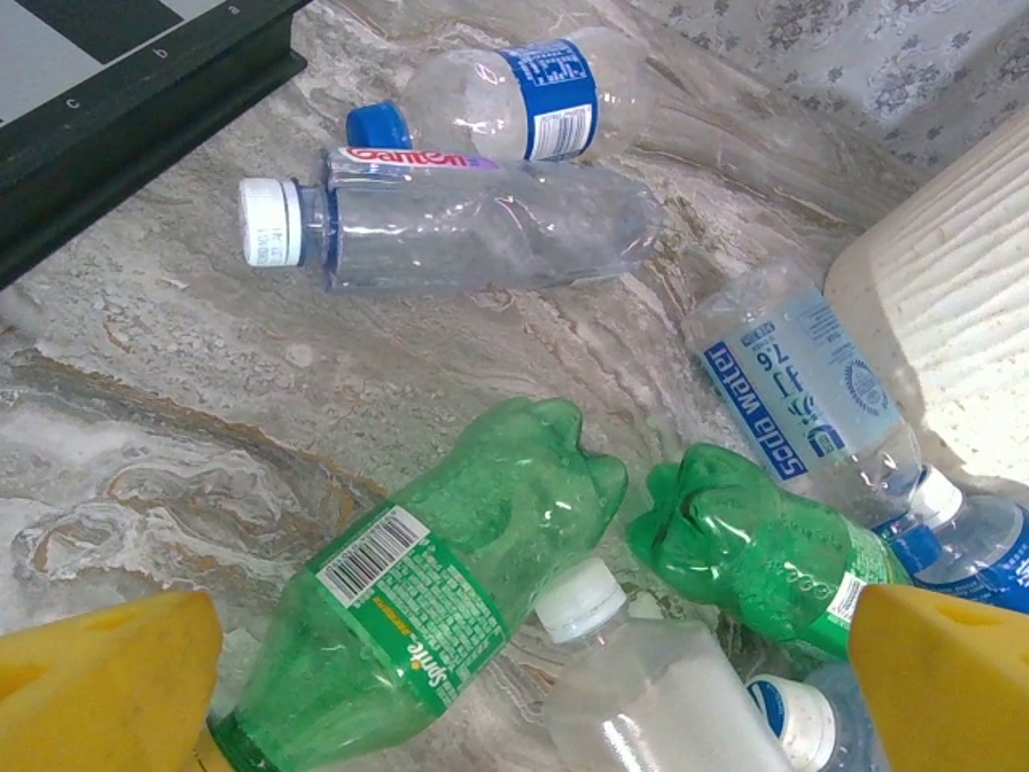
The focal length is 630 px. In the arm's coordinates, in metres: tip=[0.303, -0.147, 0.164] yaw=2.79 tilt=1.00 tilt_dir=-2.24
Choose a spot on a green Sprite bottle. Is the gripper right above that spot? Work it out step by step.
Green Sprite bottle: pixel (434, 595)
Spot straight below the gripper: (379, 661)
Offset right in the picture ≈ 0.013 m
Offset up in the picture ≈ 0.017 m
Picture right, in the arm's axes = (cos(yaw), sin(yaw)) = (cos(2.79), sin(2.79)) = (-0.939, 0.344)
Picture up, in the arm's axes = (-sin(yaw), cos(yaw)) = (-0.344, -0.939)
Move = offset right × picture right + offset up × picture up = 0.013 × (-0.939, 0.344) + 0.017 × (-0.344, -0.939) = (-0.018, -0.011) m
New position = tip + move = (0.303, -0.147) + (-0.018, -0.011) = (0.285, -0.158) m
Length of the move = √((-0.018)² + (-0.011)²) = 0.021 m
Lined up (within 0.02 m)? 0.021 ≥ 0.02, so no
